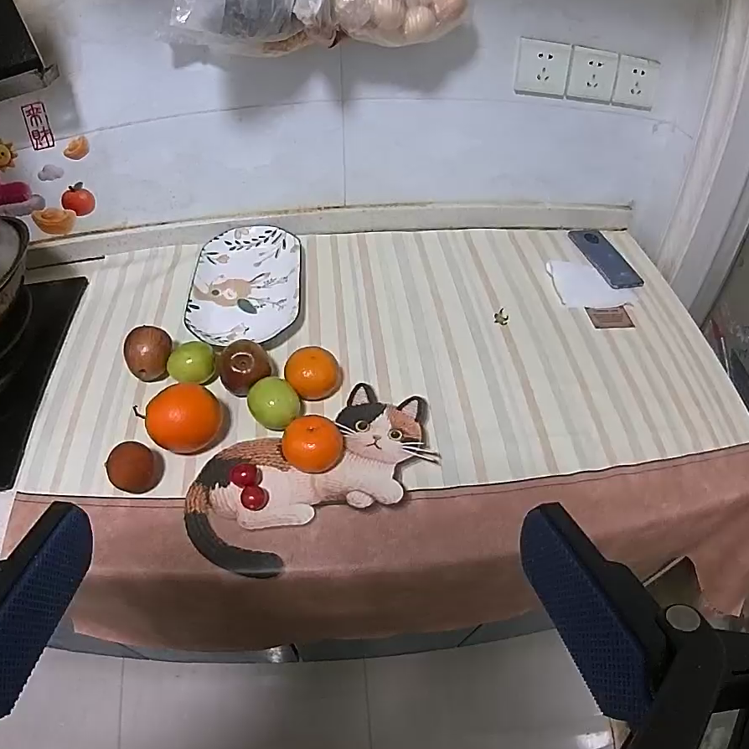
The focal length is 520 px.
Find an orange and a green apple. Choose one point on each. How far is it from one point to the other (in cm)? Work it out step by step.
Orange: at (311, 441), depth ≈ 53.9 cm
Green apple: at (274, 403), depth ≈ 57.2 cm
Difference in the image plane ≈ 5.5 cm
Depth difference = 57.2 − 53.9 = 3.3 cm
Straight-line distance = √(difference in the image plane² + depth difference²) = √(5.5² + 3.3²) = 6.4 cm
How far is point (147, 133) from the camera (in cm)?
71.0
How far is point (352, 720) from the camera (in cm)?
96.7
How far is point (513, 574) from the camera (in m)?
0.492
